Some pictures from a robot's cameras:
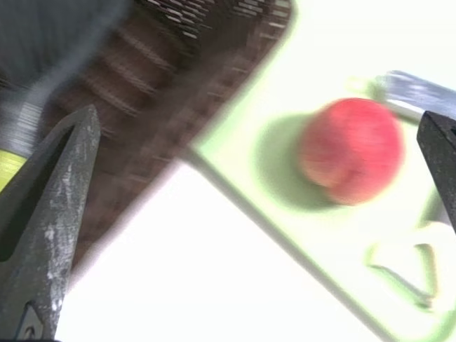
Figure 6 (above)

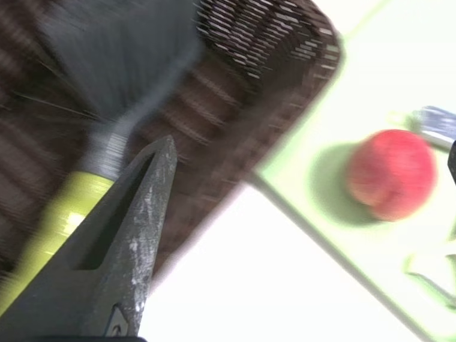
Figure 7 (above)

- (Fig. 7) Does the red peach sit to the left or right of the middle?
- right
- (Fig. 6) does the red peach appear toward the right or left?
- right
